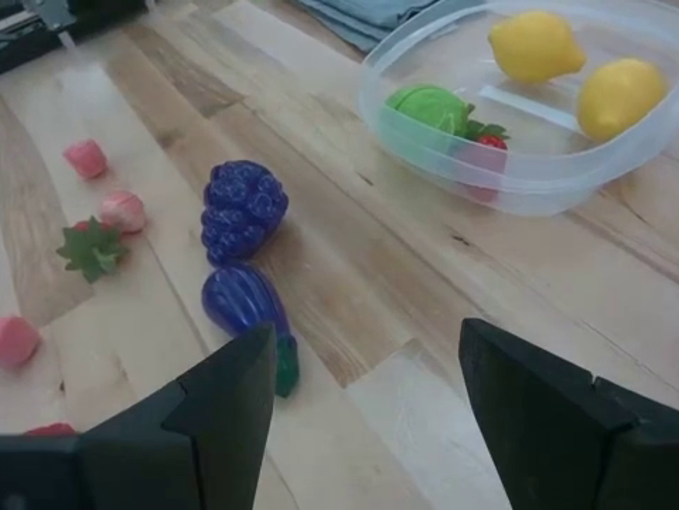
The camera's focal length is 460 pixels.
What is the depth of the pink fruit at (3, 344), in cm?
25.3
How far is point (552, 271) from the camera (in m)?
0.236
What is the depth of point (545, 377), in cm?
7.3
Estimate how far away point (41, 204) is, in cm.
35.6
